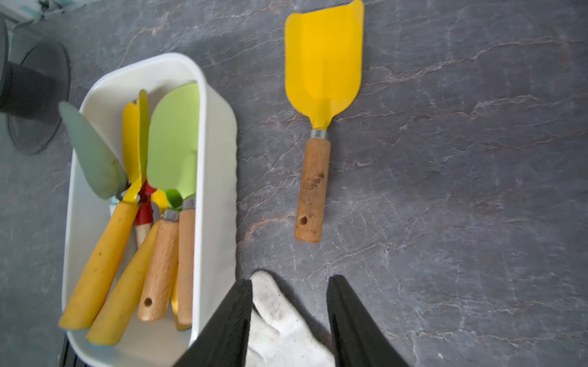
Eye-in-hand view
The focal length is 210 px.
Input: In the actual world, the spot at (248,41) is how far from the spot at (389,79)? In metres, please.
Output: 0.156
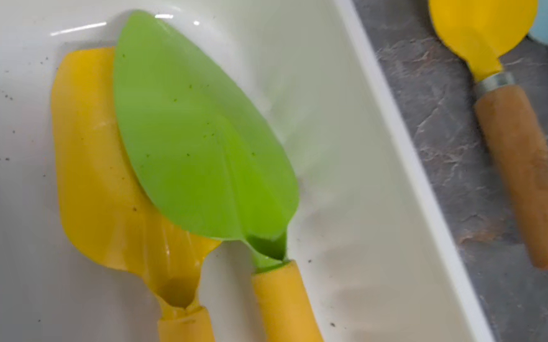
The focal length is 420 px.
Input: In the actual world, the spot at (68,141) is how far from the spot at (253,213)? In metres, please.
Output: 0.070
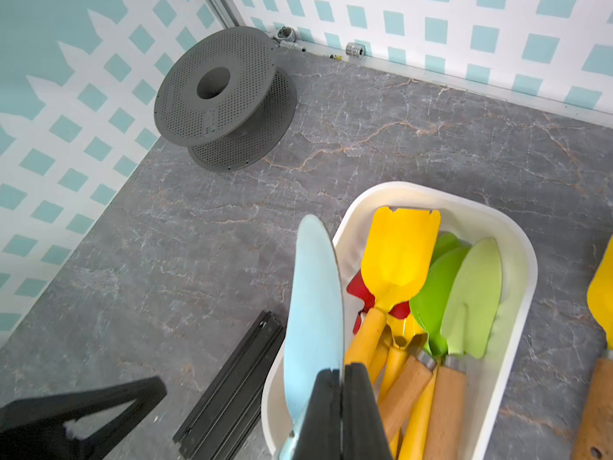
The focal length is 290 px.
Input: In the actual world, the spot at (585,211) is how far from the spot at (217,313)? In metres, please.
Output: 0.417
